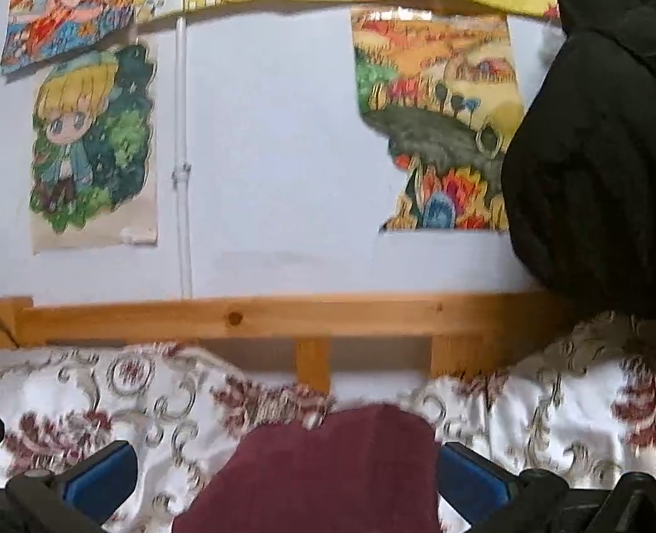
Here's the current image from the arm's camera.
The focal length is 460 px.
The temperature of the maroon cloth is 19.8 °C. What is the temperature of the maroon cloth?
19.8 °C

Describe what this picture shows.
A gripper reaches toward a maroon cloth by a floral-patterned fabric and a wooden rail, with colorful drawings on the wall behind and something black hanging at the right.

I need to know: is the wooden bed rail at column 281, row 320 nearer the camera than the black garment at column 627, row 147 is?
No

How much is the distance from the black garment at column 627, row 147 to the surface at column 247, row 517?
493 mm

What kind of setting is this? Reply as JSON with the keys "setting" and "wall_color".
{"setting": "bedroom", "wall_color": "white"}

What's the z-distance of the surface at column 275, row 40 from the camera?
698 mm

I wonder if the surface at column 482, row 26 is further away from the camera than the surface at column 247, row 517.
Yes

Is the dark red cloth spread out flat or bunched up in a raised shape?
Bunched up in a raised shape

